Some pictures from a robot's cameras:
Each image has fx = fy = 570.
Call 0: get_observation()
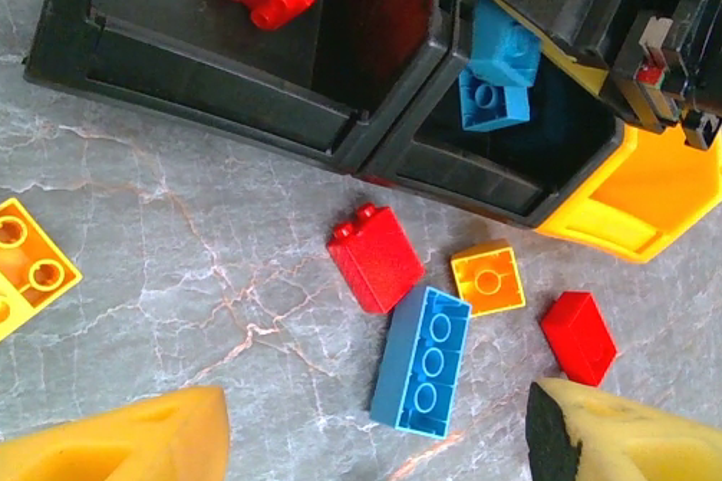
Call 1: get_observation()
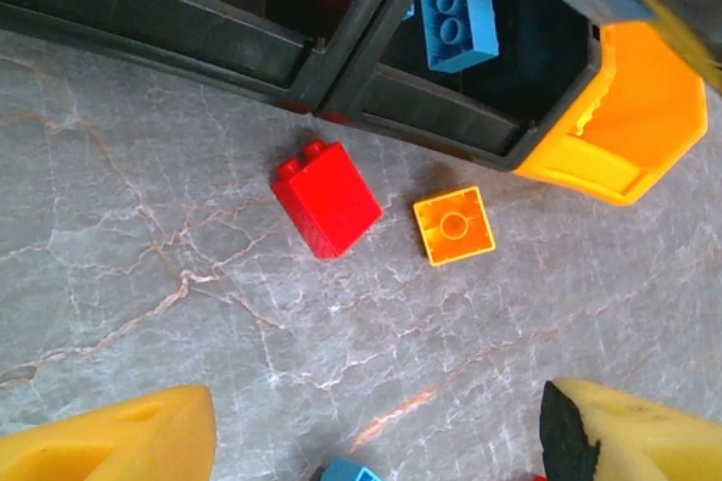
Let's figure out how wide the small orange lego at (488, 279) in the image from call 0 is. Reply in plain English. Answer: The small orange lego at (488, 279) in the image from call 0: about 1.3 inches.
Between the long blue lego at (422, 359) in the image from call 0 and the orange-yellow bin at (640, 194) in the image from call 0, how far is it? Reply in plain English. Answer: Just about 8.5 inches.
